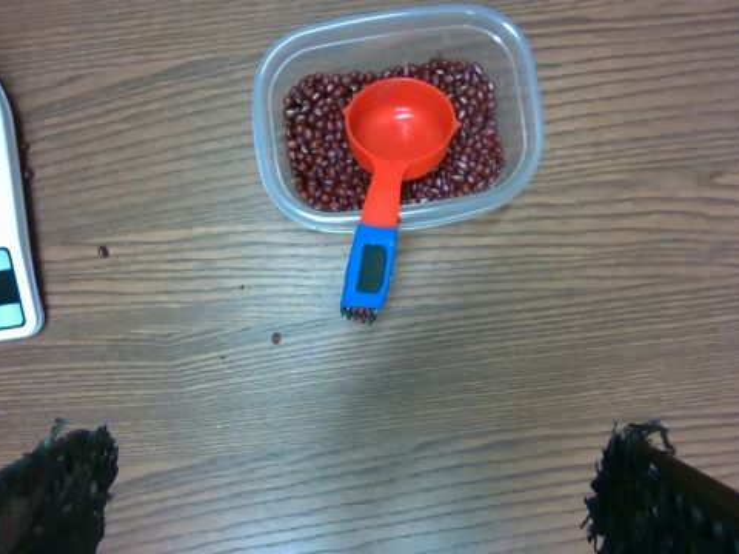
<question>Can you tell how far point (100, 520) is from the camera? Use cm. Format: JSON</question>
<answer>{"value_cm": 9.0}</answer>
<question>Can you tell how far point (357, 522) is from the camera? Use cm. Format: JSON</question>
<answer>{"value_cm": 35.1}</answer>
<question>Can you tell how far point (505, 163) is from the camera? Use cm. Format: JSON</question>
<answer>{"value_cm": 30.6}</answer>
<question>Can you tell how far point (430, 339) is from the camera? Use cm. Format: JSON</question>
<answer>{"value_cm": 35.1}</answer>
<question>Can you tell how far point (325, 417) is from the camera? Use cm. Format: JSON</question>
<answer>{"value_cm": 35.1}</answer>
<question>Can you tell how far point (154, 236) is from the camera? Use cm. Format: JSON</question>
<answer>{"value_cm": 35.2}</answer>
